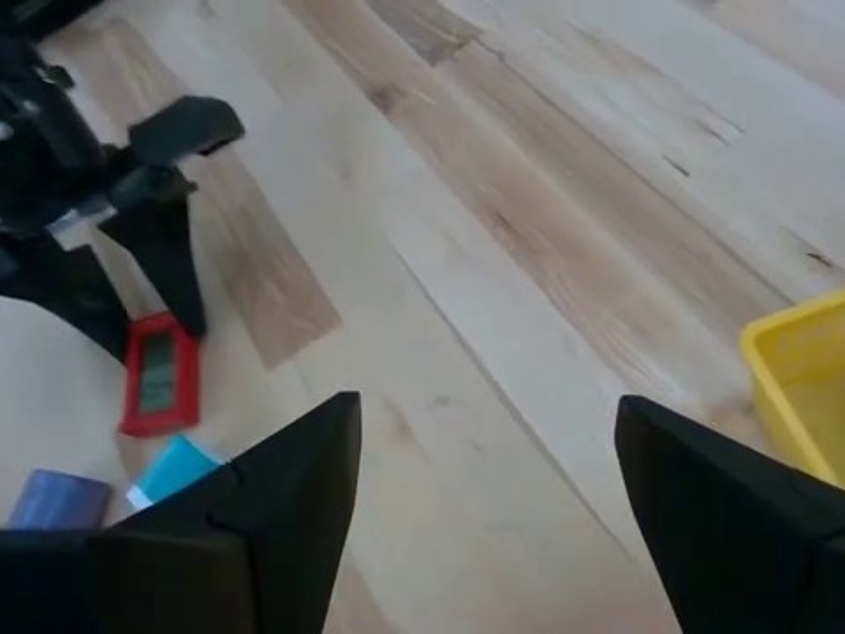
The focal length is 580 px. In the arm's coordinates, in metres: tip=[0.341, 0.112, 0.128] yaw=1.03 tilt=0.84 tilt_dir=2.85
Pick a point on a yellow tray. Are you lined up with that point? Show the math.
Yellow tray: pixel (833, 381)
Spot straight below the gripper: (554, 514)
Gap right in the picture: about 0.114 m
Gap up in the picture: about 0.047 m
Picture right, in the arm's axes = (cos(yaw), sin(yaw)) = (cos(1.03), sin(1.03)) = (0.515, 0.857)
Picture up, in the arm's axes = (-sin(yaw), cos(yaw)) = (-0.857, 0.515)
Move = gap right * picture right + gap up * picture up = 0.114 * (0.515, 0.857) + 0.047 * (-0.857, 0.515) = (0.018, 0.122) m
Target = tip + move = (0.341, 0.112) + (0.018, 0.122) = (0.359, 0.234) m
Length of the move = sqrt(0.018^2 + 0.122^2) = 0.123 m
Lined up (within 0.02 m)? 0.123 >= 0.02, so no
